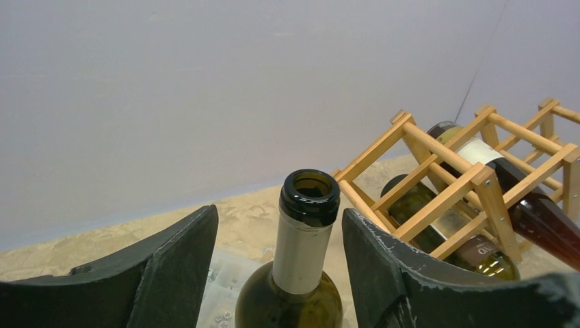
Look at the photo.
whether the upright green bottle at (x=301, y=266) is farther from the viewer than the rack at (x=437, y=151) No
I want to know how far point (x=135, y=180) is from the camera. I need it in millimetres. 466mm
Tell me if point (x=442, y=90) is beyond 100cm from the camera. No
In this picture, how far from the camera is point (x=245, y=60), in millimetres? 445mm
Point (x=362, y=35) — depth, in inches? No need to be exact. 20in
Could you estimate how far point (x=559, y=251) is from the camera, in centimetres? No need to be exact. 34cm
